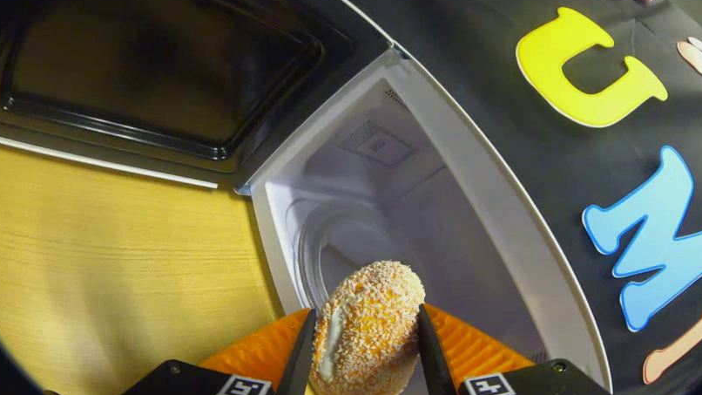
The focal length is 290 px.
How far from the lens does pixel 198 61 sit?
16.0 centimetres

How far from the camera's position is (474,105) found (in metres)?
0.532

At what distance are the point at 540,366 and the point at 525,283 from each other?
0.253 ft

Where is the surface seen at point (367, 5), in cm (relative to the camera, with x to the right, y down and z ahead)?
(4.4, -68.2, 68.6)

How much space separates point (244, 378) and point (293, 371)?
0.021 meters

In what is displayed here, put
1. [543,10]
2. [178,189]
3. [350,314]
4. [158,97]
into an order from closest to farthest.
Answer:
[350,314], [158,97], [178,189], [543,10]

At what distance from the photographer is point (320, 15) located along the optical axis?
0.154 m

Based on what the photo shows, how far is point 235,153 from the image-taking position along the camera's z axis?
250 mm

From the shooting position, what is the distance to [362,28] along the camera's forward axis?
17.1cm

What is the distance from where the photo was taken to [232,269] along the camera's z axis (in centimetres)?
24.3

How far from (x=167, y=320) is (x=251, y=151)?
18.8 cm

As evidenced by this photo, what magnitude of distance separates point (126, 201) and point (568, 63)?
787 millimetres

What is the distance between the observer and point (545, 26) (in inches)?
16.87

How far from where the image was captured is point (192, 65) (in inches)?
6.33

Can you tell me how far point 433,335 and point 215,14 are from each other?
24.1cm

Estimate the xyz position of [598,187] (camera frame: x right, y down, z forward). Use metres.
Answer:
(0.476, -0.020, 0.384)

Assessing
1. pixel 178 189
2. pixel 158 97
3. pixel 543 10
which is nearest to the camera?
pixel 158 97

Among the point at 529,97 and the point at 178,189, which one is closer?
the point at 178,189

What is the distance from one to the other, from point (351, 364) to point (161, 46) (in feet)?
0.799

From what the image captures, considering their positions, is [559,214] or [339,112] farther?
[559,214]

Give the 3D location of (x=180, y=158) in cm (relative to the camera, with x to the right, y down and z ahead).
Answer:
(-15.5, -4.0, 21.9)

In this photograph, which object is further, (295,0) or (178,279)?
(178,279)

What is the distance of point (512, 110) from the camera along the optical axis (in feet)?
1.601
